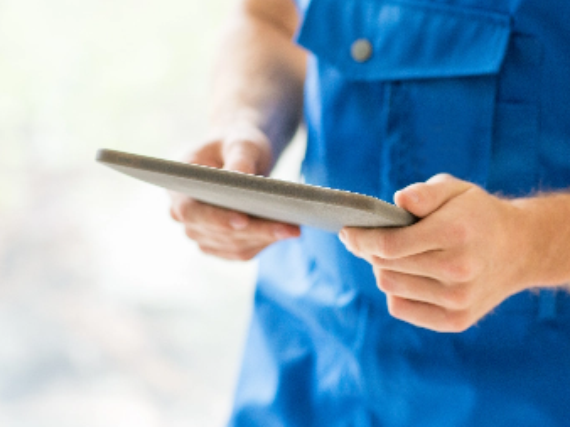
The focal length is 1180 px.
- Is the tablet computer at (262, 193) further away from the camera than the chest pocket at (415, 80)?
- Nope.
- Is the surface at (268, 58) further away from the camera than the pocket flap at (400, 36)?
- Yep.
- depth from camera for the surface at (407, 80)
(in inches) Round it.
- 33 in.
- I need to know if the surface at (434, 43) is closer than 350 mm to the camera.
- Nope.
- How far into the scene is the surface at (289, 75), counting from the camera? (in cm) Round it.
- 102 cm.
